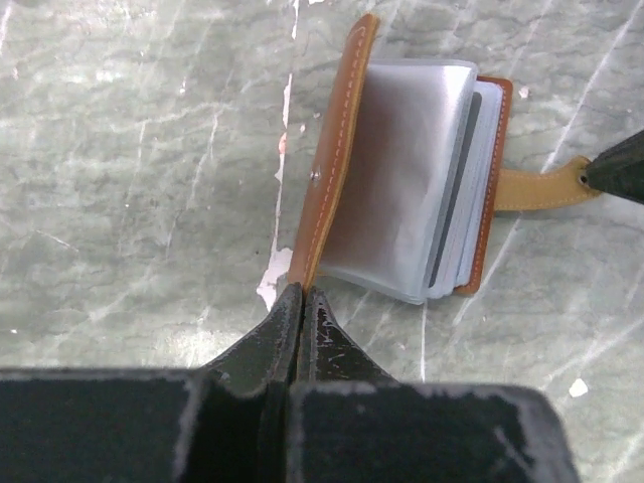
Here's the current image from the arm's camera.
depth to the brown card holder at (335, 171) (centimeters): 15.6
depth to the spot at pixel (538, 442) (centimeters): 3.1
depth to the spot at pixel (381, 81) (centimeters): 17.7
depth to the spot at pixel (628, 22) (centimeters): 21.2
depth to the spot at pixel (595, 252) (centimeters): 22.5
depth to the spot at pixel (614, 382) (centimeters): 23.5
